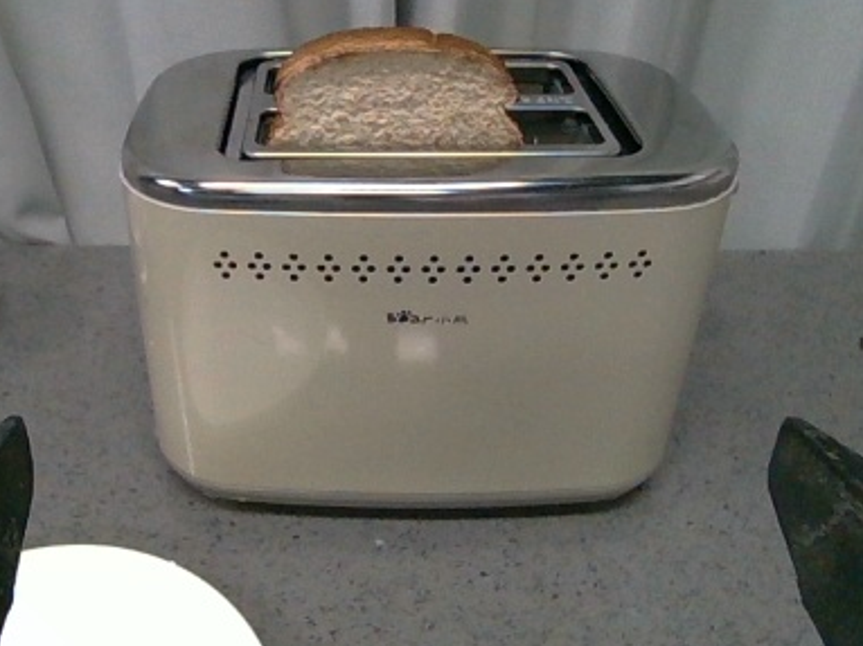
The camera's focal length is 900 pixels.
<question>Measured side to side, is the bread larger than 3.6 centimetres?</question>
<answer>Yes</answer>
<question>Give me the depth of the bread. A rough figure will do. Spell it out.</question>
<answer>Thirty-five centimetres</answer>
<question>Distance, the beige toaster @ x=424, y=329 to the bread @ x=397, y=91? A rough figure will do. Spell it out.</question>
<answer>Ten centimetres</answer>
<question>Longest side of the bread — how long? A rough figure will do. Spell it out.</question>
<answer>Nine centimetres</answer>
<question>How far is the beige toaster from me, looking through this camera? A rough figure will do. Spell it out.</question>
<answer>Thirty-six centimetres</answer>
